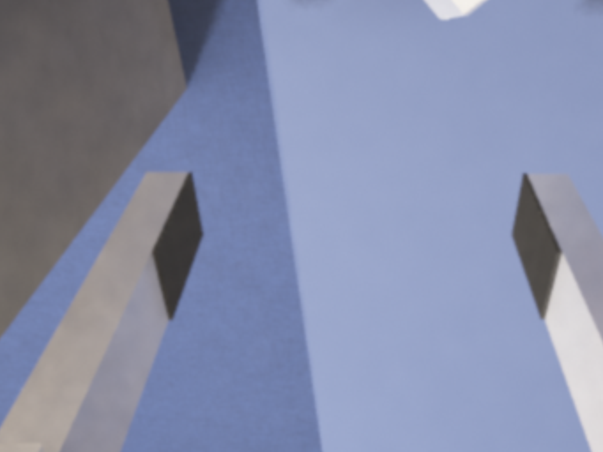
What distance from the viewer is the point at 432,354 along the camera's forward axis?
0.890 ft

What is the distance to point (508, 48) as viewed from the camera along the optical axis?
18.3cm

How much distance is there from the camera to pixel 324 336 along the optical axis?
271 mm

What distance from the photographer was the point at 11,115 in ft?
1.64

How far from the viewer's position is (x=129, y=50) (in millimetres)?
715

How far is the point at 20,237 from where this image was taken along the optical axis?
517 millimetres

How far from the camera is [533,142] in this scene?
202 millimetres

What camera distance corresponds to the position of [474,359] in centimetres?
27.1
